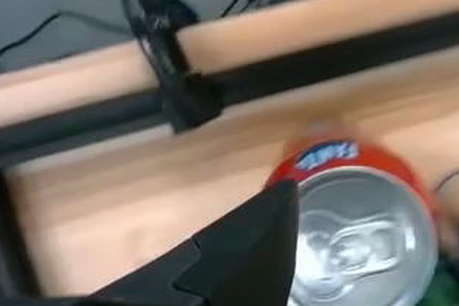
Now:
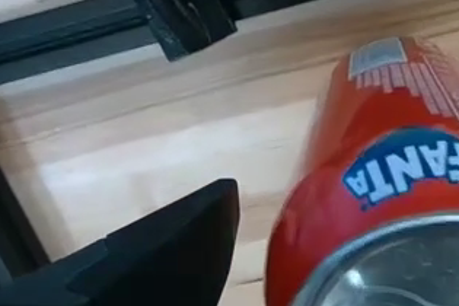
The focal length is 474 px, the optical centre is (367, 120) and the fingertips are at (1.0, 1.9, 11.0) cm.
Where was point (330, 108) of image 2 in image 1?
[283, 159]
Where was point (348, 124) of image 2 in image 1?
[303, 150]
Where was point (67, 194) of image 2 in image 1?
[74, 246]
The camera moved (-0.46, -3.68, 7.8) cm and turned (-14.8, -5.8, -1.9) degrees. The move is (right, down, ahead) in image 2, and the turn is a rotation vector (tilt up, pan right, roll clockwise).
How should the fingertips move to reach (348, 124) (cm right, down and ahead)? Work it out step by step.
In image 1: (303, 150)
Lens distortion: small
Corrected for the turn = (303, 150) rotated by (14.8, 5.8, 1.9) degrees = (352, 25)
Parallax in y = 25 - 124 = -99 px
Pixels from centre = 25 - 120 = -95 px
Depth = (focal length * move down - pixels from centre * move ahead) / parallax = (474 * (-3.68) - (-95) * 7.8) / (-99) = (-1744.32 - (-741)) / (-99) = -1003.32 / (-99) = 10.1 cm
Right of the camera = (x - centre x) * depth / focal length = (348 - 367) * 10.1 / 474 = -0.4 cm
Down from the camera = (y - centre y) * depth / focal length = (124 - 120) * 10.1 / 474 = 0.1 cm
From the fingertips = (right, down, depth) - fingertips = (-0.4, 0.1, 10.1) - (1.0, 1.9, 11.0) = (-1.4, -1.8, -0.9) cm
Between the fingers? no
